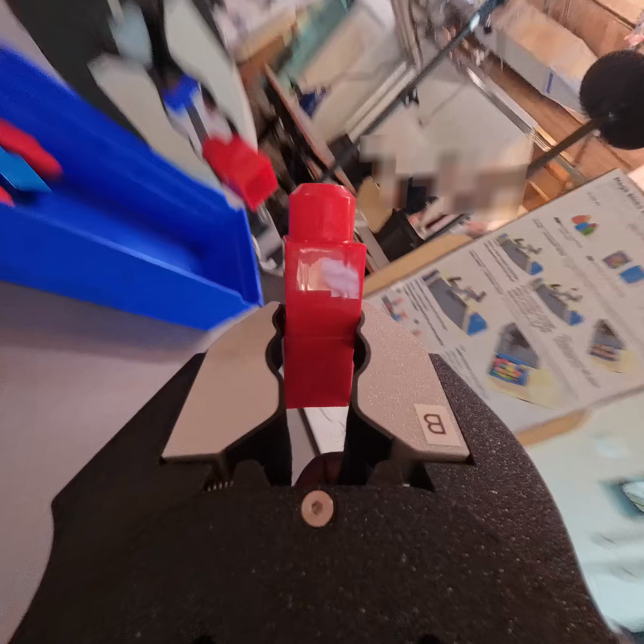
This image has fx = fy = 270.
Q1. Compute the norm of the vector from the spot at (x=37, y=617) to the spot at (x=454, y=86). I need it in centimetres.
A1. 635.0 cm

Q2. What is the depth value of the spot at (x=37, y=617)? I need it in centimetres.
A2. 4.1 cm

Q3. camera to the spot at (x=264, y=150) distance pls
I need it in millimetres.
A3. 3749 mm

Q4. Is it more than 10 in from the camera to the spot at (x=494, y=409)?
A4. Yes

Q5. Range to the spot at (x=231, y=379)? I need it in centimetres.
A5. 8.2 cm

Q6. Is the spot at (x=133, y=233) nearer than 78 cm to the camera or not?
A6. Yes

